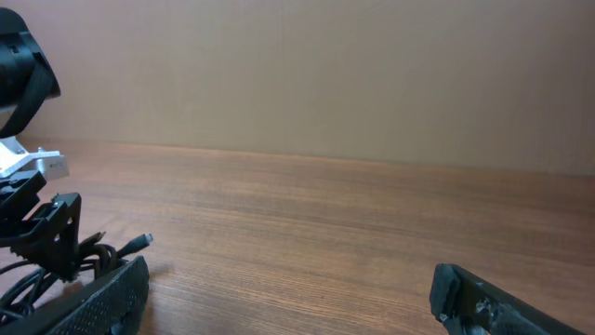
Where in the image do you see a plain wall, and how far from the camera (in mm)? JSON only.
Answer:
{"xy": [325, 74], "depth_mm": 580}

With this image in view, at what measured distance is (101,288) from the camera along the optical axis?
73mm

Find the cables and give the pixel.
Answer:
[106,254]

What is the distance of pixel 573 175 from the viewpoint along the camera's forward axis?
0.53 m

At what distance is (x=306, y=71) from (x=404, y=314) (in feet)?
1.48

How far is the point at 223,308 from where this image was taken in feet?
1.00

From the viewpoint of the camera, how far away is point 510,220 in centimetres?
42.2

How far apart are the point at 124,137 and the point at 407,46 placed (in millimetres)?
700

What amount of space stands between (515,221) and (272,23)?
1.690 feet

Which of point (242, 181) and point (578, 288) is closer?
point (578, 288)

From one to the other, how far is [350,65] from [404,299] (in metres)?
0.41

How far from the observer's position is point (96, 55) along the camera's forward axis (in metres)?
0.69

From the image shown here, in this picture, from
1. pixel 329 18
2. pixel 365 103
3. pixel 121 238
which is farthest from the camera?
pixel 365 103

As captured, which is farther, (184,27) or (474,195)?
(184,27)

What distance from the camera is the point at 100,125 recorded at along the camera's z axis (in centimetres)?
78.0

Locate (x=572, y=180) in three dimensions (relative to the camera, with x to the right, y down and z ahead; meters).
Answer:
(0.481, 0.023, 0.517)

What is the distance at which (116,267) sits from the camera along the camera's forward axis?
32.6cm

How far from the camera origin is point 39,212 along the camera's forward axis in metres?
0.24

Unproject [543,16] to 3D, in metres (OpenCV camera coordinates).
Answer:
(0.382, -0.231, 0.458)
